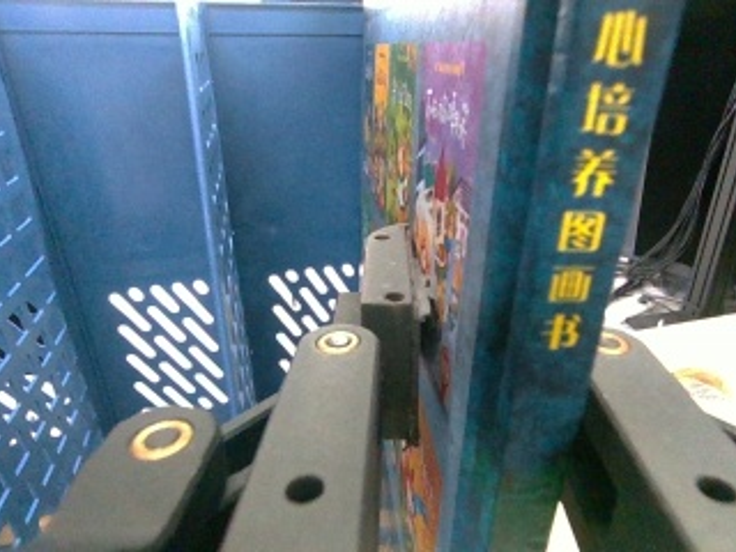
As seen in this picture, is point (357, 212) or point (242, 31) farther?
point (357, 212)

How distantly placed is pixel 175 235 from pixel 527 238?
23.8 cm

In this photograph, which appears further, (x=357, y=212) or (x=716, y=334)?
(x=716, y=334)

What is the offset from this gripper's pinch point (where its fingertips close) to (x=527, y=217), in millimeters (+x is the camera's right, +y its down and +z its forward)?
(4, -2, -51)

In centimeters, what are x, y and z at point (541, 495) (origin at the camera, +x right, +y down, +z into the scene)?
(2.5, 3.2, 6.9)

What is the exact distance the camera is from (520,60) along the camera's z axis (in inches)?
1.96

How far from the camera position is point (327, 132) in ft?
0.85

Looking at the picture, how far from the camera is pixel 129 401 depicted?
29.9 cm

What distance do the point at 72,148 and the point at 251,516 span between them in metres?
0.24

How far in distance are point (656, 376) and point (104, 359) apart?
286 mm

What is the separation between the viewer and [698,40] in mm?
1320

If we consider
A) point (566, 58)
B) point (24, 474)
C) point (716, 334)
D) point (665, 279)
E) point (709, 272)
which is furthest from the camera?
point (665, 279)

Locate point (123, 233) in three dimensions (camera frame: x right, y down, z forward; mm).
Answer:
(-121, -21, 258)

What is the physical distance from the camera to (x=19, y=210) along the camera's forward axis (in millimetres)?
222

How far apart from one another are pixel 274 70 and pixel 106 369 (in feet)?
0.61

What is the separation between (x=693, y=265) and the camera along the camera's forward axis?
1557 millimetres

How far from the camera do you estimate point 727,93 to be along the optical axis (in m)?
1.31

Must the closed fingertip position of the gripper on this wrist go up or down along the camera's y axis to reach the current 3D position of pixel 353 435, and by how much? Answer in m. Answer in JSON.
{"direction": "down", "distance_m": 0.023}

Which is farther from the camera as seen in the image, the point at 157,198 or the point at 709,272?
the point at 709,272

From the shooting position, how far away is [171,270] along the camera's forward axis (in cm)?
27.2

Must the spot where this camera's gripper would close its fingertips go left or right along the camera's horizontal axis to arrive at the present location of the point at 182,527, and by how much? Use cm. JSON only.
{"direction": "left", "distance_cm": 3.2}

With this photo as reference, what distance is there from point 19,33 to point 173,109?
62 mm

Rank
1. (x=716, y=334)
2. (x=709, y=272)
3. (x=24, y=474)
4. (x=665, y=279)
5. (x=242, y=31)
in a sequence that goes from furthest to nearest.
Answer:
(x=665, y=279) → (x=709, y=272) → (x=716, y=334) → (x=242, y=31) → (x=24, y=474)

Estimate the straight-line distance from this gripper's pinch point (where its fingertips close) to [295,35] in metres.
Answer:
0.18

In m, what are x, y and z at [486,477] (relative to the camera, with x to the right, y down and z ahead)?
(0.017, 0.029, 0.069)

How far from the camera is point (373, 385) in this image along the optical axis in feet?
0.22

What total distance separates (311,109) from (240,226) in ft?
0.24
